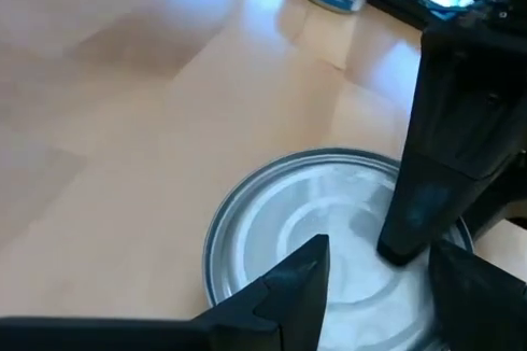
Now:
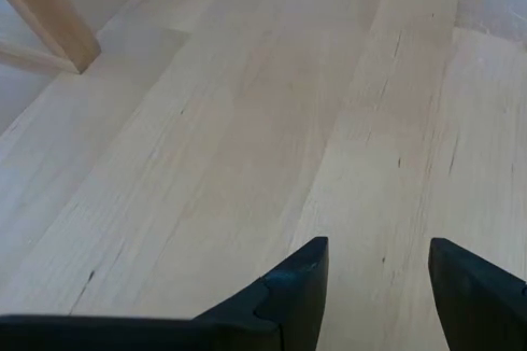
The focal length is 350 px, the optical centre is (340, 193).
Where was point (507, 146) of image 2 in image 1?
hidden
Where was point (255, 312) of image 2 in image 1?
on the gripper
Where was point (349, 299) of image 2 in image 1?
out of view
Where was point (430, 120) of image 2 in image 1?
hidden
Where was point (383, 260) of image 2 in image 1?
out of view
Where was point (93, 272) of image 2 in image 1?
out of view
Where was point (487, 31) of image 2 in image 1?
hidden
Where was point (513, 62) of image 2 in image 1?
hidden
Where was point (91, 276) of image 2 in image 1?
out of view
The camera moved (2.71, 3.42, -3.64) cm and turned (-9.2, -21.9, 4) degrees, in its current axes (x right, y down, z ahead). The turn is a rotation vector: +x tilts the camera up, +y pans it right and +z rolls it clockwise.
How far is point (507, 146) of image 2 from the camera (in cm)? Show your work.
Same point in image 1: hidden, so can't triangulate
Depth: about 16.2 cm
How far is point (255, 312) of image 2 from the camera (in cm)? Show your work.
Same point in image 1: it moves with the camera, so can't triangulate
Depth: about 6.1 cm
